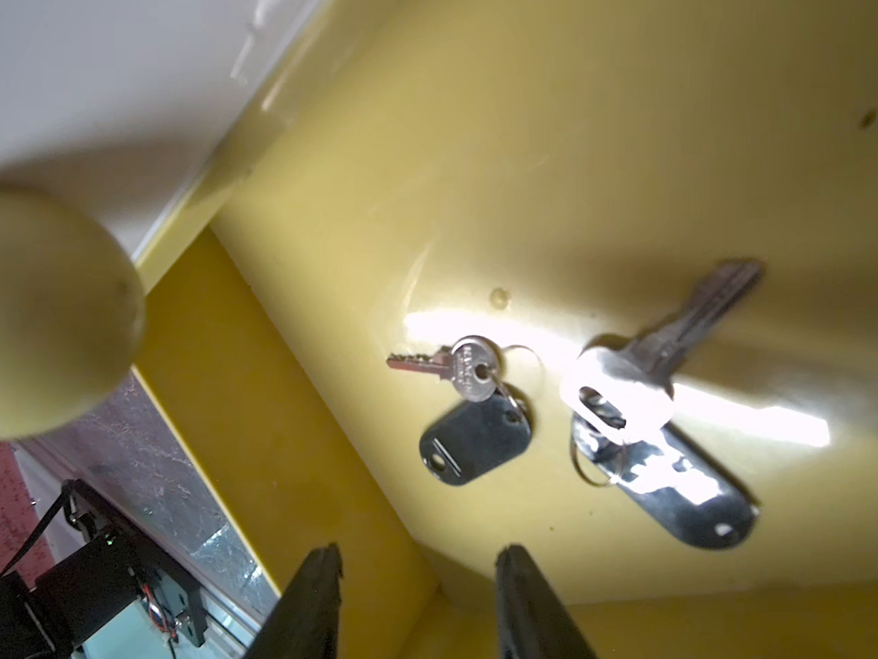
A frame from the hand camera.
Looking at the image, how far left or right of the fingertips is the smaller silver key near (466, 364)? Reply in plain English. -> It's 17 millimetres right.
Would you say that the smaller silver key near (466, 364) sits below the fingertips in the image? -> No.
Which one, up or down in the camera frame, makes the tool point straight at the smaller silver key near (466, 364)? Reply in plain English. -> Looks like up.
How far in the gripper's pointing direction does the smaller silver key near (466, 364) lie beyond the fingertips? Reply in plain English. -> 60 millimetres ahead.
